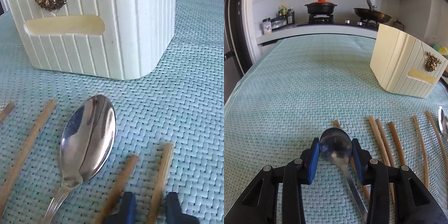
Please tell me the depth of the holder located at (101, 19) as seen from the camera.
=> Approx. 15.6 cm.
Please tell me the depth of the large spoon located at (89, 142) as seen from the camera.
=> Approx. 13.5 cm.
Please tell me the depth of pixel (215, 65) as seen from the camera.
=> Approx. 19.9 cm.
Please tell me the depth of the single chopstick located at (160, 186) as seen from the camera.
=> Approx. 12.2 cm.
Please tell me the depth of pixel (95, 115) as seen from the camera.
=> Approx. 14.2 cm.
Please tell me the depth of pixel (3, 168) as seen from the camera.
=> Approx. 15.5 cm.
